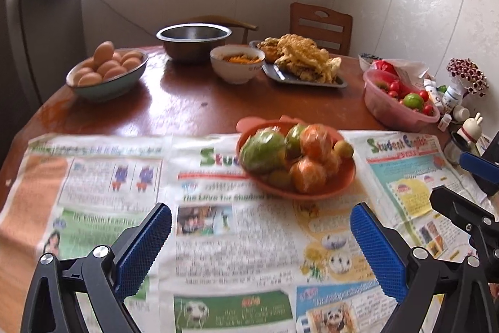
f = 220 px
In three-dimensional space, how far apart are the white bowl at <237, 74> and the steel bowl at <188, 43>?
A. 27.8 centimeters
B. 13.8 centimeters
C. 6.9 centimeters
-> B. 13.8 centimeters
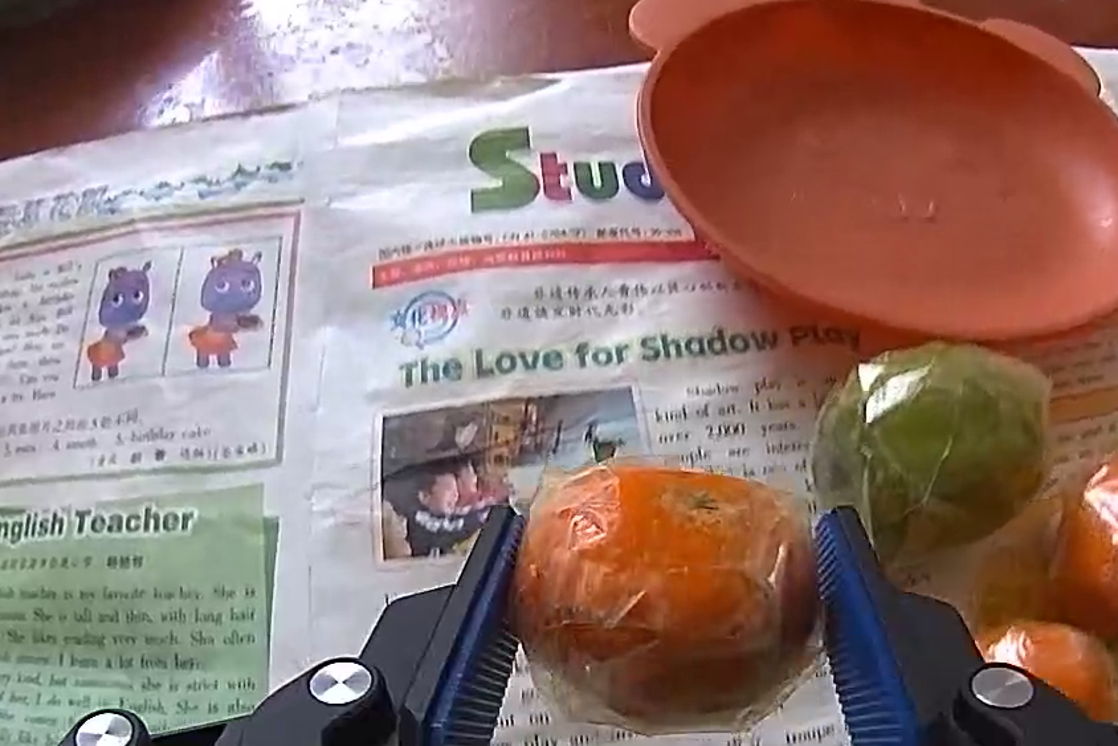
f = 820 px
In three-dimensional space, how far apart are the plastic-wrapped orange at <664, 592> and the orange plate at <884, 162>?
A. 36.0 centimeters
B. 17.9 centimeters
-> B. 17.9 centimeters
